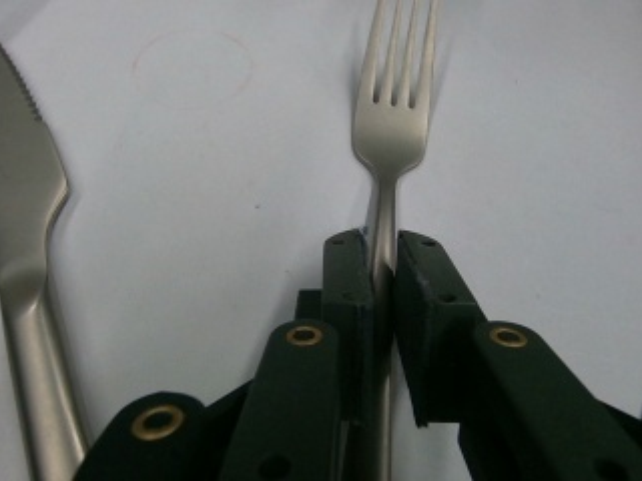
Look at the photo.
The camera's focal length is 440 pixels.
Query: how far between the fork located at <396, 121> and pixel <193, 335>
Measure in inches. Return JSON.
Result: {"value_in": 3.4}
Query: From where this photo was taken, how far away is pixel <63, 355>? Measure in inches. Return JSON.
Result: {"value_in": 4.0}
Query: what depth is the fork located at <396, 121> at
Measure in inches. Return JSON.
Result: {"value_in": 5.3}
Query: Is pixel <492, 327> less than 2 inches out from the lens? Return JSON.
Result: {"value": false}
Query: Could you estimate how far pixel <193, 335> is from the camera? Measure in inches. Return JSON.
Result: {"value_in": 4.2}
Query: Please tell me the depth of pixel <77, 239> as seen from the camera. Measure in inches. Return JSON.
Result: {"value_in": 4.7}
